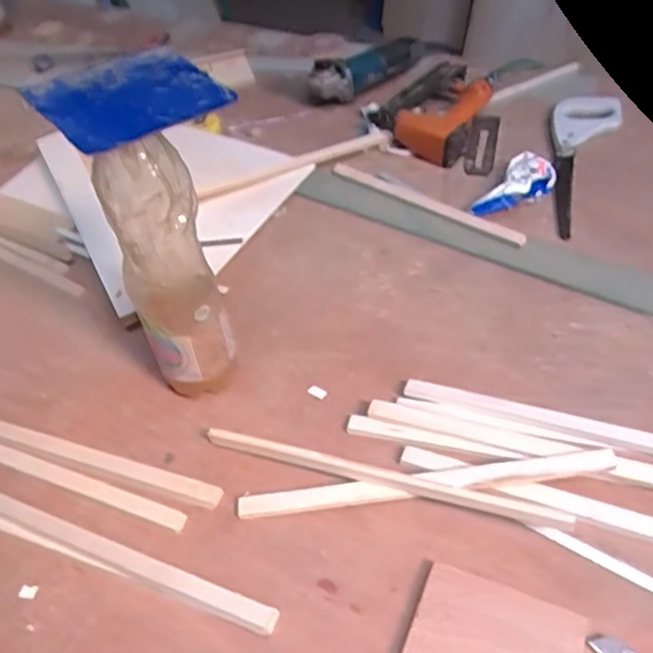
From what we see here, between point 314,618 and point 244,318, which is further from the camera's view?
point 244,318

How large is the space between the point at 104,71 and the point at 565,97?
0.806 meters

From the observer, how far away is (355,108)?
43.06 inches

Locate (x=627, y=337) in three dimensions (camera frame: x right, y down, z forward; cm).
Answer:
(33.4, 1.3, 69.4)

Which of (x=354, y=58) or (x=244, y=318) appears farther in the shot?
(x=354, y=58)

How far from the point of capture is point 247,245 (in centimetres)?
88.0

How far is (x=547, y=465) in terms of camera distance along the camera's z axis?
0.581 m

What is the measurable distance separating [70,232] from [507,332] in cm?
63.1

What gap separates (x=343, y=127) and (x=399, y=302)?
44.7 centimetres

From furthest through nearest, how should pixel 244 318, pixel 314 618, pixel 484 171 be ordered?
pixel 484 171, pixel 244 318, pixel 314 618

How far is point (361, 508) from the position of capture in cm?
59.3

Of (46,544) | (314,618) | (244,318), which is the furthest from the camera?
(244,318)

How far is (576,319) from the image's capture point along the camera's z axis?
2.374 feet

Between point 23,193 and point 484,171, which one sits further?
point 23,193

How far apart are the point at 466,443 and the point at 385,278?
0.870 feet

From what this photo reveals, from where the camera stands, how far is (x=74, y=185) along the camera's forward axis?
3.317 ft

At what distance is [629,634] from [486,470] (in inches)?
6.74

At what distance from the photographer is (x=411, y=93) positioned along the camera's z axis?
1.044 m

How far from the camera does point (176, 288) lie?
0.610m

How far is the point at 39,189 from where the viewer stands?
1134 mm

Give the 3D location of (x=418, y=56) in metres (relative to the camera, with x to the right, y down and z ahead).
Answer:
(0.170, -0.499, 1.157)

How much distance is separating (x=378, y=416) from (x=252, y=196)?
0.420 metres

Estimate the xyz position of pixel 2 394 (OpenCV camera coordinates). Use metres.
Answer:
(-0.394, 0.083, 0.763)
